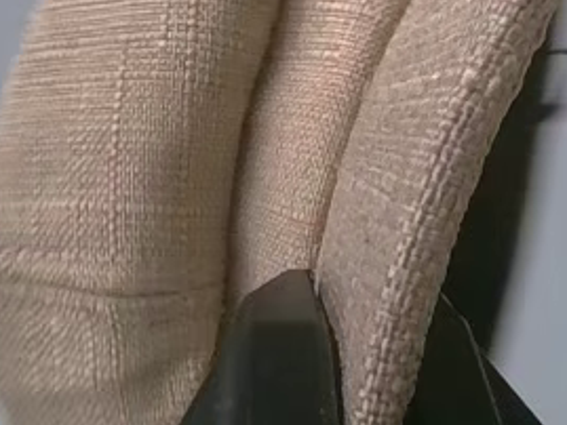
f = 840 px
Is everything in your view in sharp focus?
No, the image is soft, and the background and left edge are blurry.
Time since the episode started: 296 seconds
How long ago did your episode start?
296 seconds ago
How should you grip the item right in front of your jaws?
Pinch a fold gently
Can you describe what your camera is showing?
Folds of beige woven fabric fill most of the view, with dark gripper fingers at the bottom and a pale grey surface at the side.
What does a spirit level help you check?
Whether a surface is level
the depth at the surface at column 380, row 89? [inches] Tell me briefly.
The depth is 3.8 inches.
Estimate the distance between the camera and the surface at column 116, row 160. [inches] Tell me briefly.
4.1 inches from the camera.
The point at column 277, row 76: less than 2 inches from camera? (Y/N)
N
